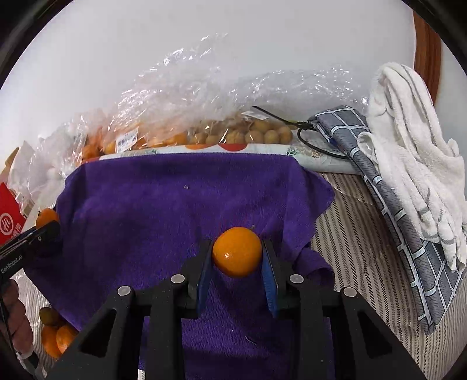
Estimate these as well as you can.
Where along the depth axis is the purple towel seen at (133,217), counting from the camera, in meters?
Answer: 0.181
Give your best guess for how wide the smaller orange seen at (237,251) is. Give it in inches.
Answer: 1.1
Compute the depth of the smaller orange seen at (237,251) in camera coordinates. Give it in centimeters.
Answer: 10.0
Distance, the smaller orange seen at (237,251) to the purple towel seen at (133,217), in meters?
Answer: 0.144
